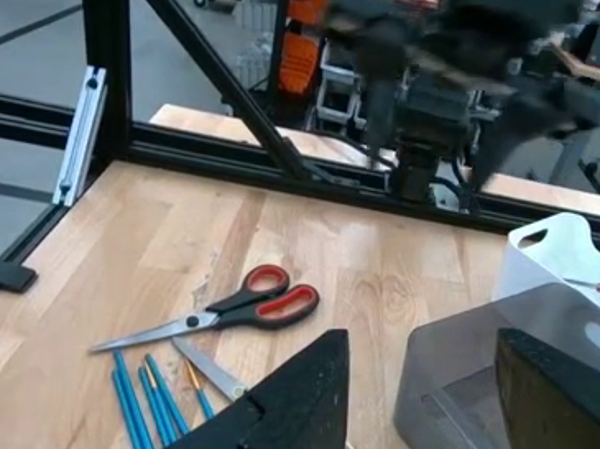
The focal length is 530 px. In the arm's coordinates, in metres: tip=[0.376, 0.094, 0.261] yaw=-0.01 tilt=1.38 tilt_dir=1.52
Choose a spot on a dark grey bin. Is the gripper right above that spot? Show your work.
Dark grey bin: pixel (457, 416)
Going straight down, the gripper lands: below the picture
Offset right in the picture ≈ 0.084 m
Offset up in the picture ≈ 0.164 m
Picture right, in the arm's axes = (cos(yaw), sin(yaw)) = (cos(-0.01), sin(-0.01)) = (1.000, -0.010)
Picture up, in the arm's axes = (-sin(yaw), cos(yaw)) = (0.010, 1.000)
Move = offset right * picture right + offset up * picture up = 0.084 * (1.000, -0.010) + 0.164 * (0.010, 1.000) = (0.086, 0.163) m
New position = tip + move = (0.376, 0.094) + (0.086, 0.163) = (0.462, 0.257) m
Length of the move = sqrt(0.086^2 + 0.163^2) = 0.184 m
Lined up (within 0.02 m)? 0.184 >= 0.02, so no
